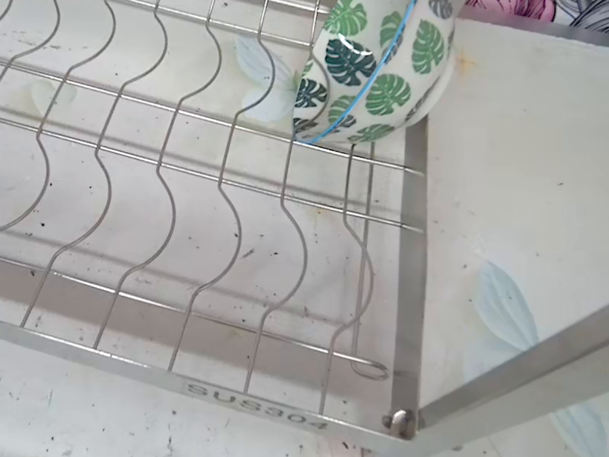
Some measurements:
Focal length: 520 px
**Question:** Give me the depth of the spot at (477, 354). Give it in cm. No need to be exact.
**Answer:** The spot at (477, 354) sits about 34 cm away.

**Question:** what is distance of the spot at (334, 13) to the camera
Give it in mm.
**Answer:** It's roughly 360 mm from the lens.

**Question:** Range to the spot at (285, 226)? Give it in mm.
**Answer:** I'd estimate 345 mm.

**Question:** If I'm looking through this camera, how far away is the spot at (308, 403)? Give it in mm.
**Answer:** 298 mm.

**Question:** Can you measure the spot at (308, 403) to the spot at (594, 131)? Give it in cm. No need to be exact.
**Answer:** The distance is about 32 cm.

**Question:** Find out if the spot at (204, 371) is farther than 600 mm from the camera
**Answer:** No

